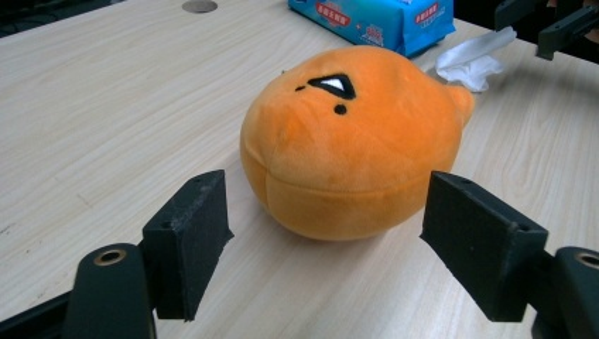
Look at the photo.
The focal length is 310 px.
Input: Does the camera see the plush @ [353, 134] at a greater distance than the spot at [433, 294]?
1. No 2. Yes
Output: 1.
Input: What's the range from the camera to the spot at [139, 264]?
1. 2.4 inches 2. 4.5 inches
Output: 1.
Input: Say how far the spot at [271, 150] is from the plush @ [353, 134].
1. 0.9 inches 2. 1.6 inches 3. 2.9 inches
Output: 2.
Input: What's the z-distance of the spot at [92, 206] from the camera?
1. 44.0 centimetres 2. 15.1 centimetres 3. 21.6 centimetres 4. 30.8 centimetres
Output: 3.
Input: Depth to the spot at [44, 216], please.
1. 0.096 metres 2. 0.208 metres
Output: 2.
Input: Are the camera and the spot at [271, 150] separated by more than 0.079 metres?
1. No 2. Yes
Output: 2.
